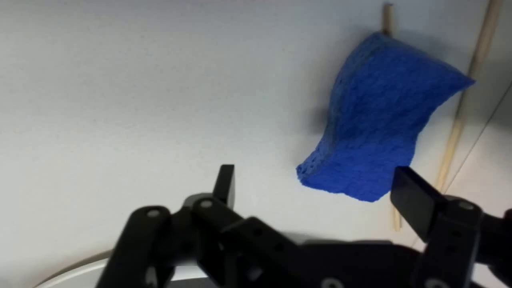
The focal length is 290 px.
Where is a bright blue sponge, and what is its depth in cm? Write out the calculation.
Position in the image: (395, 83)
Edges: (317, 188), (423, 53)
Size in pixels = √((423 - 317)² + (188 - 53)²) = 172 px
Actual size ≈ 11.0 cm
Distance = focal length · actual size / size in pixels = 290 · 11.0 / 172 = 18.5 cm
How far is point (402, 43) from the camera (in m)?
0.169
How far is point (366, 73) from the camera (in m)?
0.165
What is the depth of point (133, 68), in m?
0.169
